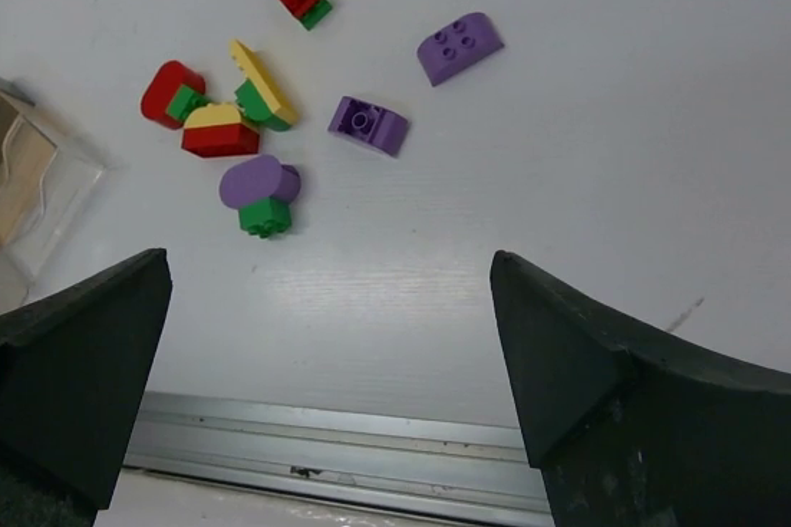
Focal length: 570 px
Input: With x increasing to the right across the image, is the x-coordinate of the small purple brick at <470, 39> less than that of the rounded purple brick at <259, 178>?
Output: No.
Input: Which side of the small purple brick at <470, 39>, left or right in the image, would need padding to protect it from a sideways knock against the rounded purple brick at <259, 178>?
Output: Left.
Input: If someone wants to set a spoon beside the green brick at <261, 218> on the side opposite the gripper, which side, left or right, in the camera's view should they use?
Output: Left.
